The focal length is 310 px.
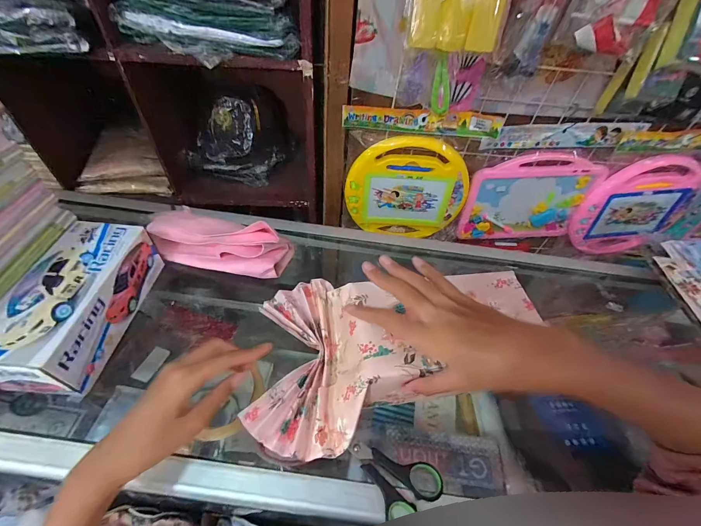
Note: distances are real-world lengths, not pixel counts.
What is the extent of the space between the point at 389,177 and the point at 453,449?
531mm

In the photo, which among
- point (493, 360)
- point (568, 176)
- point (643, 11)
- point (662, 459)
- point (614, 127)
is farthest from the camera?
point (568, 176)

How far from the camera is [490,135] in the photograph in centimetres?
61.9

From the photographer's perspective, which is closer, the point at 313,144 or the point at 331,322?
the point at 331,322

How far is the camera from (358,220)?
792mm

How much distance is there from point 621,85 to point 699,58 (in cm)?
9.6

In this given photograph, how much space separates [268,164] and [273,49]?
0.313 meters

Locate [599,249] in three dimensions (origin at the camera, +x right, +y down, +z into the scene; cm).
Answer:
(70.6, -3.8, 87.8)

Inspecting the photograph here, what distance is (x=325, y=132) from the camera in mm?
651

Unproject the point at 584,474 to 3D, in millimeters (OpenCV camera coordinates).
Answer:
(308, 278, 406)

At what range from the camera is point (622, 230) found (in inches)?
32.80

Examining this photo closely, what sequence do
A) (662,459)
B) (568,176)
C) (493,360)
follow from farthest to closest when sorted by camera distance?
(568,176), (662,459), (493,360)

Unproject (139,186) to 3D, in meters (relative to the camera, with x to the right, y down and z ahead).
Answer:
(-0.524, -0.189, 0.768)

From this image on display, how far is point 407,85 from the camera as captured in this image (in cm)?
57.1

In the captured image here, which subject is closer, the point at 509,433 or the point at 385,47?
the point at 509,433

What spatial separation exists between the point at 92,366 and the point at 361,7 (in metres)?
0.614

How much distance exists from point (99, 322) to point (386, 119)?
56.2cm

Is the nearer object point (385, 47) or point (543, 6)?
point (543, 6)

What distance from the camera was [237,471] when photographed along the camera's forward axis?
0.308 m

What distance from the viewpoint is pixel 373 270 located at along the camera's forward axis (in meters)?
0.305

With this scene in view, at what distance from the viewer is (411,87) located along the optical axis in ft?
1.876

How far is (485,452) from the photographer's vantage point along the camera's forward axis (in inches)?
17.77

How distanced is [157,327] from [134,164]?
1.354ft
